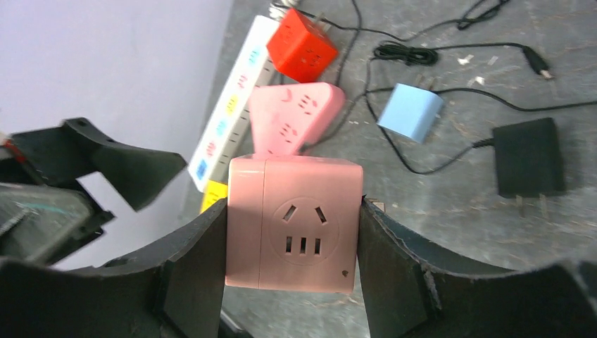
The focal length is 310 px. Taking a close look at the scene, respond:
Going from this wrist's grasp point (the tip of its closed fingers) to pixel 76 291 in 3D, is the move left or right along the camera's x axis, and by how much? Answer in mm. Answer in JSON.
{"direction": "left", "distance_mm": 32}

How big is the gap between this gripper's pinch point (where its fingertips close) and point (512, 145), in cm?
16.0

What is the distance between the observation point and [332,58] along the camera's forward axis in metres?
0.379

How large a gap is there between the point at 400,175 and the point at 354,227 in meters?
0.176

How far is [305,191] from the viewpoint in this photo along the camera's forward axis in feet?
0.424

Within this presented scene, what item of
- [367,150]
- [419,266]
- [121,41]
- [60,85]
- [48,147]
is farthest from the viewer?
[121,41]

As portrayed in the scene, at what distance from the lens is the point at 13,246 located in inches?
6.63

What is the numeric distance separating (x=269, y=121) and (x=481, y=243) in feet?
0.873

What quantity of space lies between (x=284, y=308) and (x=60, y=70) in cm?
55.5

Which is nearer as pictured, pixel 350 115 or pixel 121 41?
pixel 350 115

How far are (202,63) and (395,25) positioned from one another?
0.498 meters

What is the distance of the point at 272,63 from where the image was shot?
45.8 centimetres

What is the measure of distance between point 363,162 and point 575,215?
0.172 metres

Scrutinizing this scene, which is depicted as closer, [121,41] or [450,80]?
[450,80]

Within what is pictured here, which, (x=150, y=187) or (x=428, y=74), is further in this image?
(x=428, y=74)

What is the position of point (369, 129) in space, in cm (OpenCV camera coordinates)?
(7.7, -4.3, 32.3)

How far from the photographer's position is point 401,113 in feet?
0.882

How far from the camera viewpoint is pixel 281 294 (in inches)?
14.68

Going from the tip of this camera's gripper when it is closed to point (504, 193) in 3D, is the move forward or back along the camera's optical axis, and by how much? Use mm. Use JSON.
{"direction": "forward", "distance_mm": 53}

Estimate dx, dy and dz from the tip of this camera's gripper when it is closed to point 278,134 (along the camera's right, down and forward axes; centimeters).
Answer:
(-2.2, -6.1, 23.0)

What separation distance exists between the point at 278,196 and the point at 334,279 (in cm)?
4.3

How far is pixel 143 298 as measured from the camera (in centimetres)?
6.2

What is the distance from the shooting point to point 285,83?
447mm

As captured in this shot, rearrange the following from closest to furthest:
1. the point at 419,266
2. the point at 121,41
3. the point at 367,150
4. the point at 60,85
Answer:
1. the point at 419,266
2. the point at 367,150
3. the point at 60,85
4. the point at 121,41

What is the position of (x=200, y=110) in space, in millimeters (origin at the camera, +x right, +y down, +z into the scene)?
(-223, -138, 707)

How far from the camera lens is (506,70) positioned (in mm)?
238

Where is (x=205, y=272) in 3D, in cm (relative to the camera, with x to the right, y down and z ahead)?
(-3.1, 3.5, 10.3)
